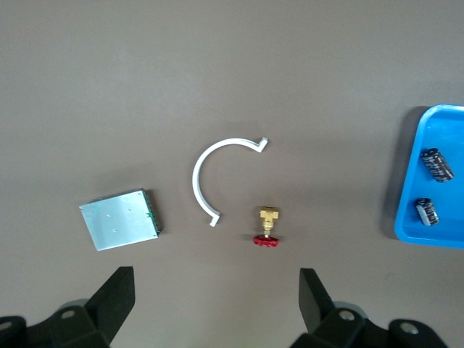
What lateral offset do the fingertips have to make up to be aligned with the white curved clip? Tell me briefly.
Answer:
From here, 5.4 cm to the right.
Going 80 cm along the direction the fingers point: short of the white curved clip still? Return a boolean.
Answer:
false
In the wrist image, what vertical offset does the white curved clip have from the end effector's pointing axis? Answer in a sentence.
Answer:
Moving 8.4 cm up aligns it.
